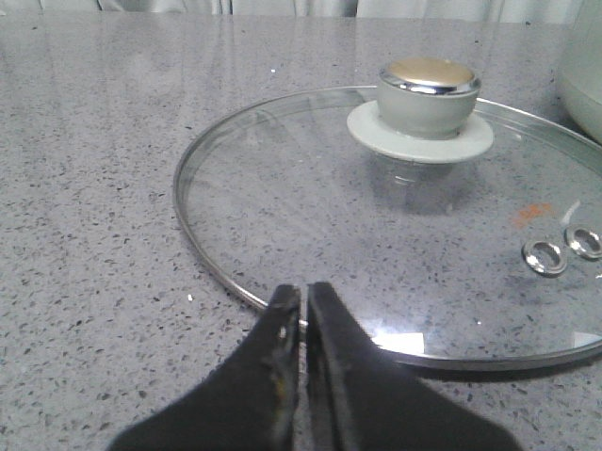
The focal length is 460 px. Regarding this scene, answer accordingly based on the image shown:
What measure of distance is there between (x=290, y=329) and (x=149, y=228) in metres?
0.15

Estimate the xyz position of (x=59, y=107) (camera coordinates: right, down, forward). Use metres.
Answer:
(-0.169, -0.083, 0.325)

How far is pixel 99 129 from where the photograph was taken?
0.30 meters

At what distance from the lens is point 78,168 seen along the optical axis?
260 millimetres

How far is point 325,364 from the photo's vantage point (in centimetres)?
7.8

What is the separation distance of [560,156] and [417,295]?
0.16 meters

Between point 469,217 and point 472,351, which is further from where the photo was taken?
point 469,217

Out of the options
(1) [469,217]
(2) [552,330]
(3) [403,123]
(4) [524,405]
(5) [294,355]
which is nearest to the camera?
(5) [294,355]

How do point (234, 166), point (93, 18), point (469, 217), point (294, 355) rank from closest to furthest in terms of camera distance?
point (294, 355)
point (469, 217)
point (234, 166)
point (93, 18)

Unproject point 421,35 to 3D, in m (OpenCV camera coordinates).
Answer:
(0.134, -0.212, 0.512)

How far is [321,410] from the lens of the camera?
8.9 centimetres

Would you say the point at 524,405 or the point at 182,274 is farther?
the point at 182,274

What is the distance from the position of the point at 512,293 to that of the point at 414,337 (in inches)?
1.96

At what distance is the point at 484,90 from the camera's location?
1.236 ft

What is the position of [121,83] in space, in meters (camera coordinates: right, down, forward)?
(-0.143, -0.113, 0.368)

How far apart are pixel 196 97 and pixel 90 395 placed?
0.25m

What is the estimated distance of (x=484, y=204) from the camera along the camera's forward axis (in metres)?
0.24

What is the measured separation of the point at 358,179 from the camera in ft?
0.85

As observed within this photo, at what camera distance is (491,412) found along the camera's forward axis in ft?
0.49

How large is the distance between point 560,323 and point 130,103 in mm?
300

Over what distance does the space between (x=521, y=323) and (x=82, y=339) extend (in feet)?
0.53

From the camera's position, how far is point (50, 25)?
494 millimetres

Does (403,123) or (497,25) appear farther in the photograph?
(497,25)
